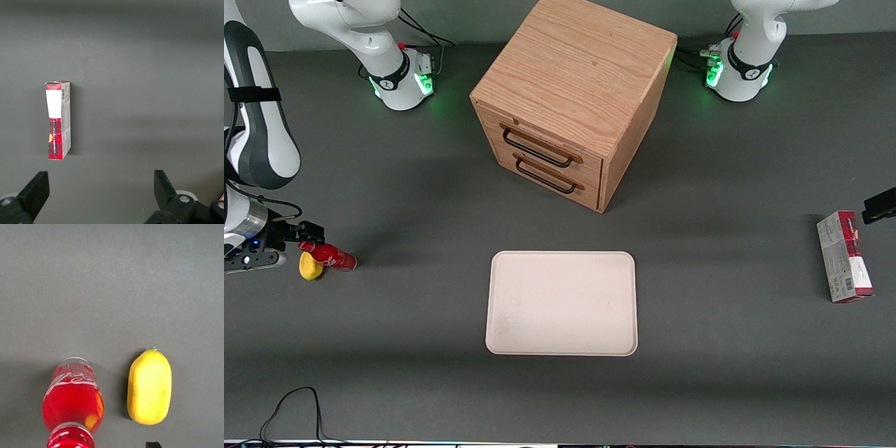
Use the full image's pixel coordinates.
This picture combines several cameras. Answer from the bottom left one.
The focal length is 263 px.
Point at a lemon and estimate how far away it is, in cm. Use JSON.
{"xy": [149, 385], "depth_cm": 27.6}
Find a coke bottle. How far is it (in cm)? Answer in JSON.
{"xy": [71, 411], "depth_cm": 17.8}
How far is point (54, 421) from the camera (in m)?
0.180
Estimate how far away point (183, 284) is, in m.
0.306
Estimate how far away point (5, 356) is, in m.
0.314
